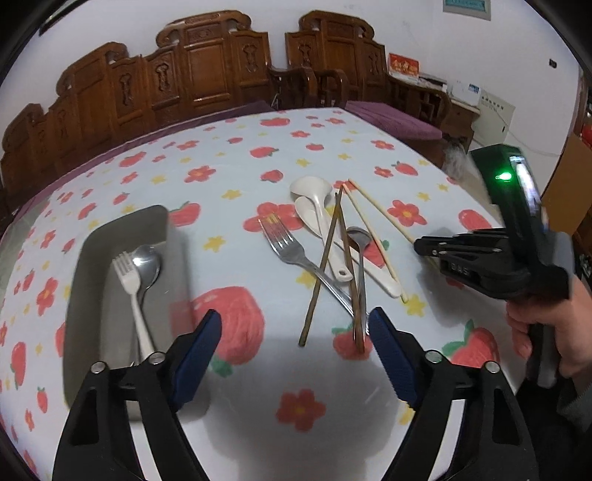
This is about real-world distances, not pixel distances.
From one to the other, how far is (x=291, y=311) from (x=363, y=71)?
1568 millimetres

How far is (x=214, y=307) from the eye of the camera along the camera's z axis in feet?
0.644

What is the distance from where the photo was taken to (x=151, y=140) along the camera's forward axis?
0.810m

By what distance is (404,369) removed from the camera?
0.233ft

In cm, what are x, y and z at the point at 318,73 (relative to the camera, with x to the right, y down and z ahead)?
(9.2, -72.6, 71.3)

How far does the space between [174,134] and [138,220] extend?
45.3 centimetres

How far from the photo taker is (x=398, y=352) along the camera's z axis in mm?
78

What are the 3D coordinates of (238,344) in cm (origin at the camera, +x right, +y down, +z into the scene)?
(-4.7, 7.7, 17.5)

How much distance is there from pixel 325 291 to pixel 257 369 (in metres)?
0.094

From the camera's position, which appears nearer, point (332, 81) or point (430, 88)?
point (332, 81)

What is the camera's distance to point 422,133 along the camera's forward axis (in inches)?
33.58

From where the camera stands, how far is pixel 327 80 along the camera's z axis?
2.382ft

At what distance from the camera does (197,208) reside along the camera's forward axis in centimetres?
28.9

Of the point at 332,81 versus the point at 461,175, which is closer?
the point at 332,81

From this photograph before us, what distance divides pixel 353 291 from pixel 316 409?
109mm

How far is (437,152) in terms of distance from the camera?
968mm

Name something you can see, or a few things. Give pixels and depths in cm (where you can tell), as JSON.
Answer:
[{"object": "white fork", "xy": [129, 281], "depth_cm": 19.4}, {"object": "steel spoon", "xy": [146, 265], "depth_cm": 20.1}, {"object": "steel fork", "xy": [292, 252], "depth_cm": 23.4}, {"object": "metal tray", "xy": [85, 266]}]

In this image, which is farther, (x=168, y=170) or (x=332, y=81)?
(x=332, y=81)
